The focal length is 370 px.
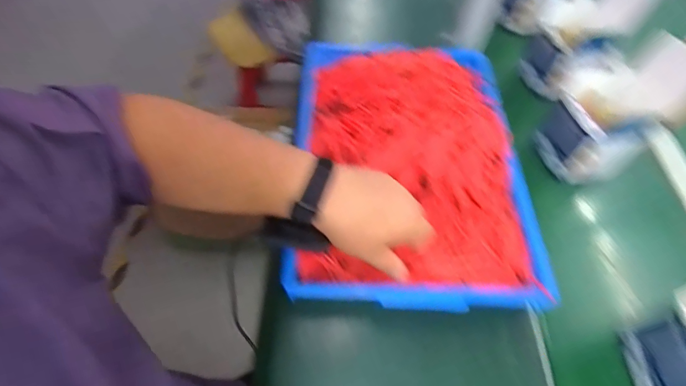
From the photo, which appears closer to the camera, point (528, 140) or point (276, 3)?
point (528, 140)

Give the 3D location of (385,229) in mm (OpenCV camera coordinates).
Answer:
(40, 34, 349)

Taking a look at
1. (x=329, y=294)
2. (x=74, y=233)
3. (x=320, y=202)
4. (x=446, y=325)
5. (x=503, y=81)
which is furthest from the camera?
(x=503, y=81)

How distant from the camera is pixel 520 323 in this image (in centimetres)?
42.1

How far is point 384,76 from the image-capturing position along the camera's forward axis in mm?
539

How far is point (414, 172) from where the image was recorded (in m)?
0.46

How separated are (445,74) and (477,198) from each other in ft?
0.69

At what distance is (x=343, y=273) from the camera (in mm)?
413

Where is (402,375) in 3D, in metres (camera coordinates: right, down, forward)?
(0.070, 0.215, 0.439)

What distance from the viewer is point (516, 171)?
48.3 centimetres

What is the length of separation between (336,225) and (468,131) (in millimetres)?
256

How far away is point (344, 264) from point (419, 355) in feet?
0.47

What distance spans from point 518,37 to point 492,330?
1.932 ft

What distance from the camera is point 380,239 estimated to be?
0.35 meters

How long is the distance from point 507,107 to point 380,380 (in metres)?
0.50

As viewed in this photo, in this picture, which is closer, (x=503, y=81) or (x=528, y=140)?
(x=528, y=140)

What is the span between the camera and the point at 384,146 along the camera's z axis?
471 millimetres

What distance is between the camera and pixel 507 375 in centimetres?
40.7

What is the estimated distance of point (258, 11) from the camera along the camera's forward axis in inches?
44.24

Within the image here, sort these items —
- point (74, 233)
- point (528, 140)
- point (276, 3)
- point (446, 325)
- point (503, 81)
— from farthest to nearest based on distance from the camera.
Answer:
point (276, 3), point (503, 81), point (528, 140), point (446, 325), point (74, 233)

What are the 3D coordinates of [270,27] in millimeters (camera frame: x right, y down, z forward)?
(-230, -527, 1185)

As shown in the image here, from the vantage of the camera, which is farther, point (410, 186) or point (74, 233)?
point (410, 186)

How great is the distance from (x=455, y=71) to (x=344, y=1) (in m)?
0.73
